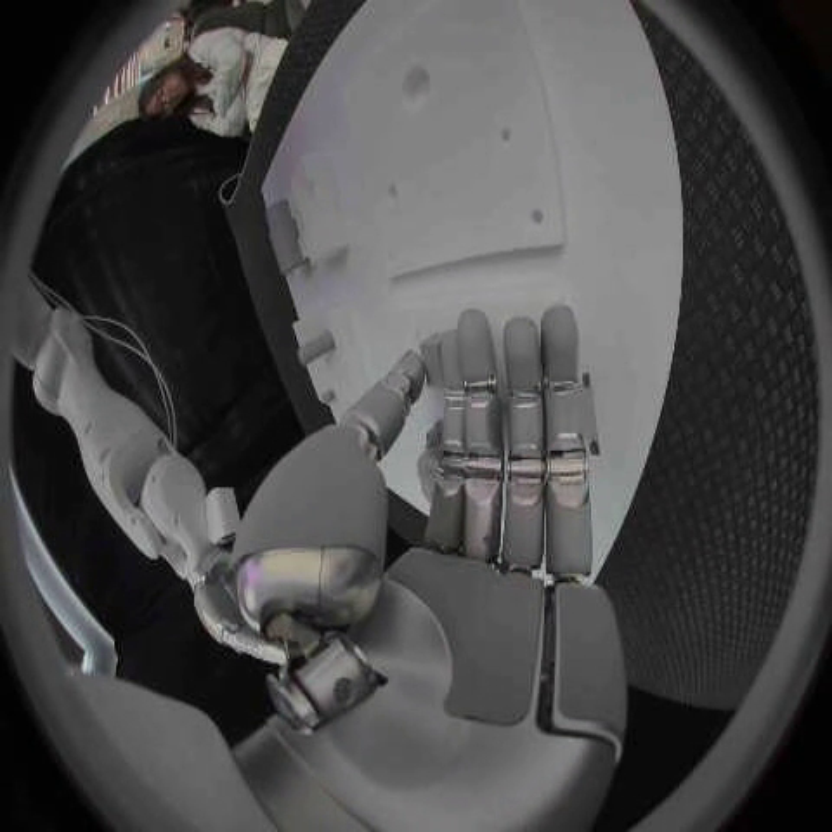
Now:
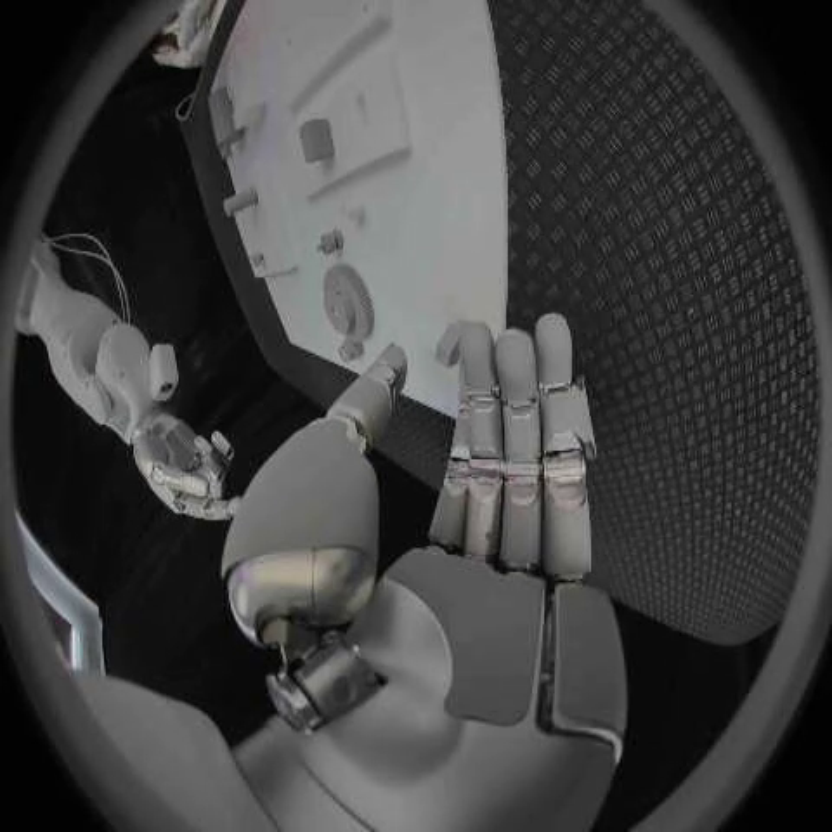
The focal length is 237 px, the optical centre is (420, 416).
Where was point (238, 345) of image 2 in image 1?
[277, 420]
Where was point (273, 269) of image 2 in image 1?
[344, 402]
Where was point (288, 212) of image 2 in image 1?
[374, 373]
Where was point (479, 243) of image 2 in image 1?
[606, 497]
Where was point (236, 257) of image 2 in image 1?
[288, 359]
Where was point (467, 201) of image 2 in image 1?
[605, 467]
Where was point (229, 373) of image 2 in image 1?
[268, 446]
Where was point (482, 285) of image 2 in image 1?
[599, 522]
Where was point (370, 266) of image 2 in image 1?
hidden
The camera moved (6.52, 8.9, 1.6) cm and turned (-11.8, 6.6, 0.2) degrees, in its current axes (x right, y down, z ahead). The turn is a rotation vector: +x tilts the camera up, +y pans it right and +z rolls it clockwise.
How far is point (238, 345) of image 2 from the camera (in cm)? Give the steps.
Match in image 1: (277, 420)
Lens distortion: too large to triangulate
Depth by eye ≈ 96.3 cm
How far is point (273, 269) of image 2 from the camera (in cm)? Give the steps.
Match in image 1: (344, 402)
Lens distortion: too large to triangulate
Depth by eye ≈ 25.5 cm
